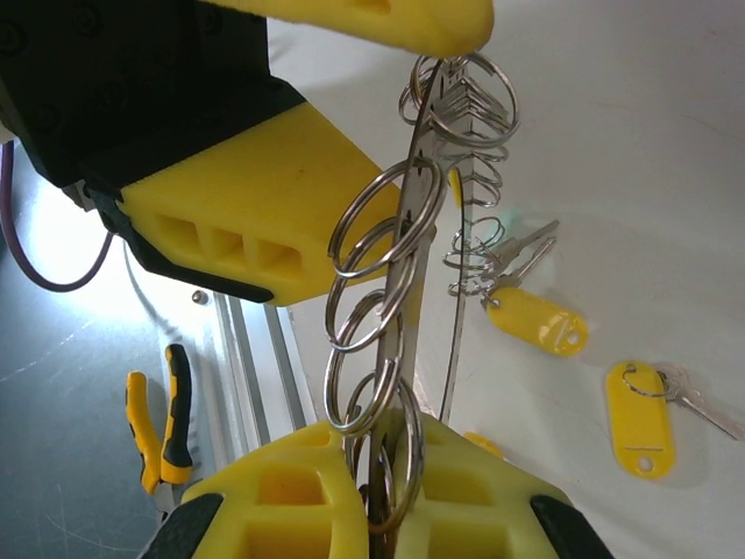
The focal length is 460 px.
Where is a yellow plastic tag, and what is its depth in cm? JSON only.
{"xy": [640, 419], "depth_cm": 19.6}
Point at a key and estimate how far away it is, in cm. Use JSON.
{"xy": [673, 375], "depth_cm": 19.6}
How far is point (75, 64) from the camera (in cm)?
9.4
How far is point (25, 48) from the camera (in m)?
0.086
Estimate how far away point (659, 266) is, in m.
0.209
